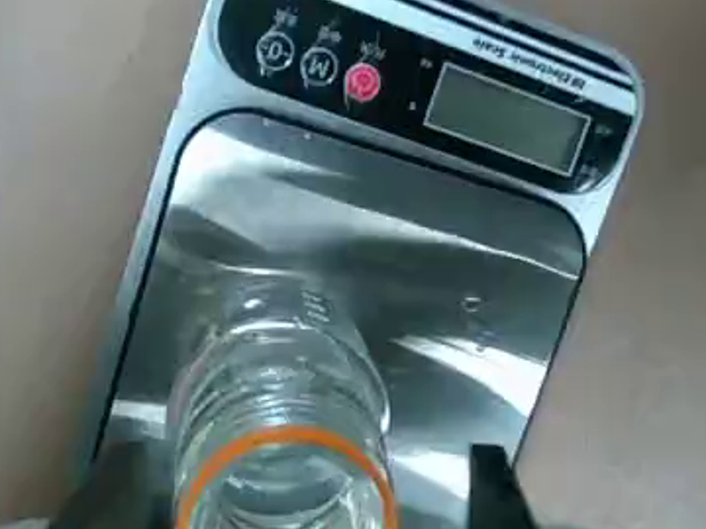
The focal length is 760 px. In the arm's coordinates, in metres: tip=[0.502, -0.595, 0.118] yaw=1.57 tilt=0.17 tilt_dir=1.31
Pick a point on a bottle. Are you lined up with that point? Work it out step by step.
Bottle: pixel (285, 465)
Where the gripper would land: (309, 471)
Gap right in the image ~ -0.005 m
Gap up in the image ~ 0.001 m
Image right, in the arm's axes = (cos(yaw), sin(yaw)) = (cos(1.57), sin(1.57)) = (0.001, 1.000)
Image up, in the arm's axes = (-sin(yaw), cos(yaw)) = (-1.000, 0.001)
Move = gap right * image right + gap up * image up = -0.005 * (0.001, 1.000) + 0.001 * (-1.000, 0.001) = (-0.001, -0.005) m
Target = tip + move = (0.502, -0.595) + (-0.001, -0.005) = (0.501, -0.600) m
Length of the move = sqrt((-0.001)**2 + (-0.005)**2) = 0.005 m
Lined up (within 0.02 m)? 0.005 < 0.02, so yes
